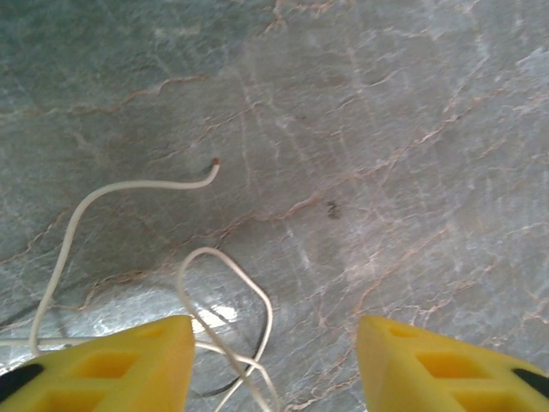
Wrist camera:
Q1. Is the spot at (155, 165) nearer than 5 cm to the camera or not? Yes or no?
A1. No.

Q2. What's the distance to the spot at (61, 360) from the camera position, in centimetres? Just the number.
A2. 6.7

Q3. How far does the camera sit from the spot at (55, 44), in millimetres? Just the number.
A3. 91

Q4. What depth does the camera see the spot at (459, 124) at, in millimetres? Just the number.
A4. 156

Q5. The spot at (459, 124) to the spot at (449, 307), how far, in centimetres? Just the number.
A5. 9.5

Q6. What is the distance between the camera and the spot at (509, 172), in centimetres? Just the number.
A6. 17.6

